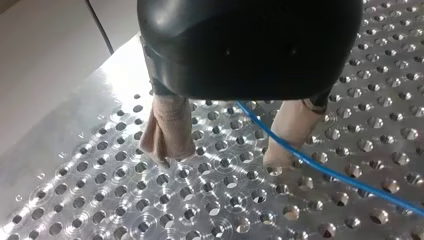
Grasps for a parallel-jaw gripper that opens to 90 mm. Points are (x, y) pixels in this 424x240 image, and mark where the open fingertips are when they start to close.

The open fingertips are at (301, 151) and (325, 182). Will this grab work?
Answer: Yes

